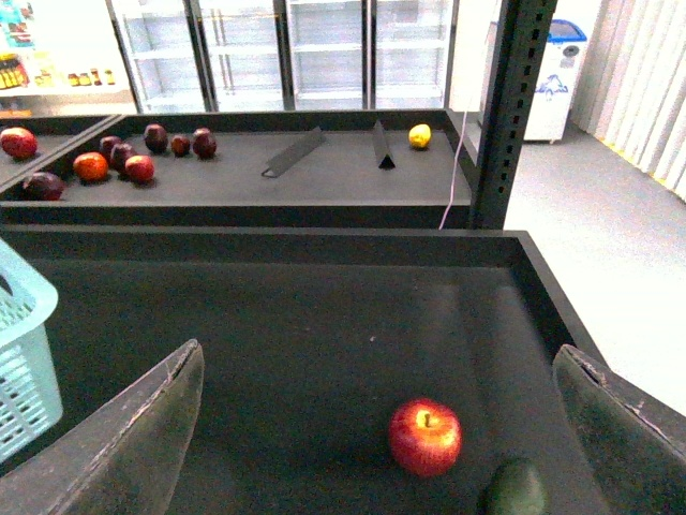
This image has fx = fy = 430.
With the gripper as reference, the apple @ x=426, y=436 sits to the right.
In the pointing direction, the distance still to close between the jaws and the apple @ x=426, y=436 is 23.2 cm.
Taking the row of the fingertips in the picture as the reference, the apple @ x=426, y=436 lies below it.
